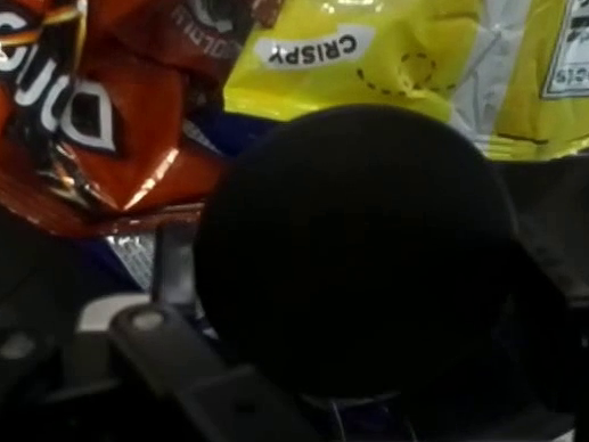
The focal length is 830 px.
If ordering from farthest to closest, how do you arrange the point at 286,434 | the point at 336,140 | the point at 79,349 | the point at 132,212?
the point at 132,212 → the point at 336,140 → the point at 79,349 → the point at 286,434

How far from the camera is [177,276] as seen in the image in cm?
14.3

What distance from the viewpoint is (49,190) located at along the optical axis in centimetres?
20.3

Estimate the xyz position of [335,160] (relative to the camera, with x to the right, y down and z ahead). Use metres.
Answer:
(0.007, -0.011, 0.149)

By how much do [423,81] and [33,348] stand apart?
0.355 ft

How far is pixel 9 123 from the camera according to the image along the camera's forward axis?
0.201 m

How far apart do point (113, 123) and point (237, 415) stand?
128mm

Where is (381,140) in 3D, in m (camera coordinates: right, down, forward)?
(0.015, -0.014, 0.150)

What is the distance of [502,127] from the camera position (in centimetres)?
19.5

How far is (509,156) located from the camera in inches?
7.82

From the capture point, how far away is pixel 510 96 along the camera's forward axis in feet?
0.630

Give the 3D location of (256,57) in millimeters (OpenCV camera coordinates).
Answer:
(-9, -36, 184)

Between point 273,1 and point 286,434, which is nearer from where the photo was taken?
point 286,434

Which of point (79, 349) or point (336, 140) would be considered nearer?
point (79, 349)

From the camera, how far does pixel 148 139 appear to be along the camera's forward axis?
8.18 inches

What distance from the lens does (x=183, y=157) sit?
0.684ft

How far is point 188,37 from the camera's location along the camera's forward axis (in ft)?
0.657

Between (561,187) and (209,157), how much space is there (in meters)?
0.143

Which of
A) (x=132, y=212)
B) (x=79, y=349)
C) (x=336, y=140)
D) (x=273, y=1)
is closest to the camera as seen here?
(x=79, y=349)

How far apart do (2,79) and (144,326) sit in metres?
0.112

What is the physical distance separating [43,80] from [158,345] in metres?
0.107

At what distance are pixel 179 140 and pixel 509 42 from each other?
0.081m

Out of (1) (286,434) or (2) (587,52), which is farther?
(2) (587,52)
